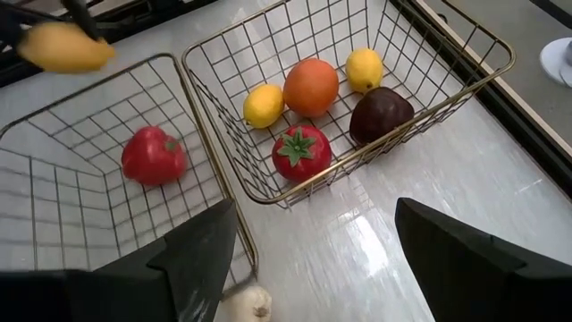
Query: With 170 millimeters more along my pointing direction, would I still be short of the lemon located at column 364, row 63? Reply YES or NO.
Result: YES.
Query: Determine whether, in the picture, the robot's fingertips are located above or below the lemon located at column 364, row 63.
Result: Below.
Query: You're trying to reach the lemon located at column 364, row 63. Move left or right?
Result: right
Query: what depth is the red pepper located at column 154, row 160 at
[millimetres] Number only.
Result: 351
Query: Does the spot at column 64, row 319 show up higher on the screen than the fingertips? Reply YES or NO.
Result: NO.
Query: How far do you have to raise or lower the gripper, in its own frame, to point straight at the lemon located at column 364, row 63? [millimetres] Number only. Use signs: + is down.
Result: -45
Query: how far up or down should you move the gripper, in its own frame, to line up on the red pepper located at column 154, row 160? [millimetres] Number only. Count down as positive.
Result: 64
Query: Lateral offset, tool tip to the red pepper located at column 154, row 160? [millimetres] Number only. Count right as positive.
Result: -178
